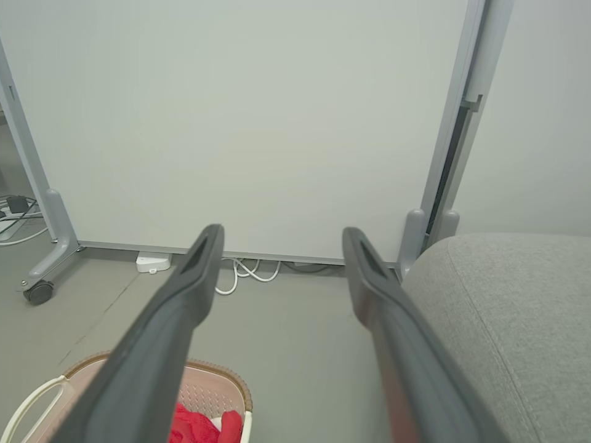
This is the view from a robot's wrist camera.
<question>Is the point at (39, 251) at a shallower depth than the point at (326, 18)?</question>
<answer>no</answer>
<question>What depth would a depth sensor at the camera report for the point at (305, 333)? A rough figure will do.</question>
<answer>0.70 metres</answer>
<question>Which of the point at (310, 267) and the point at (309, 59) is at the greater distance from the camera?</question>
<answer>the point at (310, 267)</answer>
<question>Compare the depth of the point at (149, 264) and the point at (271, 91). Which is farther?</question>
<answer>the point at (149, 264)</answer>
